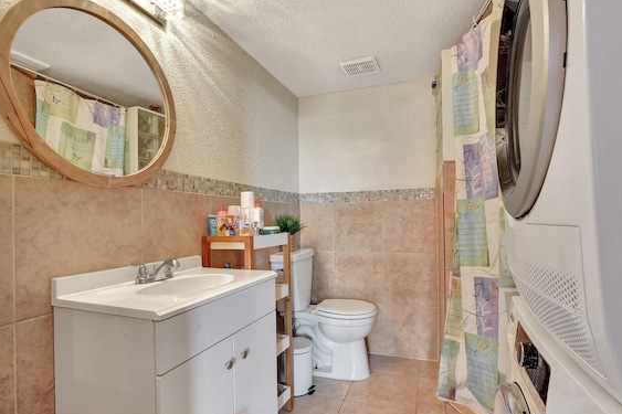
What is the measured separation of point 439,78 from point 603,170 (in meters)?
2.04

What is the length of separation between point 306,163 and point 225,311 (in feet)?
6.14

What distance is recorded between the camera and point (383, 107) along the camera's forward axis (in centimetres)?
244

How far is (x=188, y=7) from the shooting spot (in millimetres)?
1508

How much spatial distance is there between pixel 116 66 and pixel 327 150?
1.71 metres

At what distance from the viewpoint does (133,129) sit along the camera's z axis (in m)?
1.20

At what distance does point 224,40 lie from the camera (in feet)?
5.79

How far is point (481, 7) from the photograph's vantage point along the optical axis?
61.6 inches

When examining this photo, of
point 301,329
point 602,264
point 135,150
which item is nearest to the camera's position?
point 602,264

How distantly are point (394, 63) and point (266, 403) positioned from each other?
2225 mm

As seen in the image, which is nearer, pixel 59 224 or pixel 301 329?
pixel 59 224

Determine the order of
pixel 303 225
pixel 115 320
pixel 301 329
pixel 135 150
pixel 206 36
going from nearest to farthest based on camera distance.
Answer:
pixel 115 320 < pixel 135 150 < pixel 206 36 < pixel 301 329 < pixel 303 225

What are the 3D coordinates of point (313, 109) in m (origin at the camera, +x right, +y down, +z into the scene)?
(0.02, -0.88, 2.66)

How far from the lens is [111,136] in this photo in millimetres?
1123

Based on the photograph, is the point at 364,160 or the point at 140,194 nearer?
the point at 140,194

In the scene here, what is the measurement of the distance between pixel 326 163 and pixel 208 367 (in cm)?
198

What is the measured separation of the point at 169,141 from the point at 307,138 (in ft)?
5.00

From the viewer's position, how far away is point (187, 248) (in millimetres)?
1416

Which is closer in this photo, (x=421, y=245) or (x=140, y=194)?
(x=140, y=194)

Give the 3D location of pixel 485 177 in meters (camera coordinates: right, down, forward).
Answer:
(0.78, -0.13, 1.28)

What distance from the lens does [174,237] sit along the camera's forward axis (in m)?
1.35

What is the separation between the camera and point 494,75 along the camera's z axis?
938 mm

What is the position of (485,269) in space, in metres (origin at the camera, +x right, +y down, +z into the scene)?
(0.80, 0.29, 1.30)
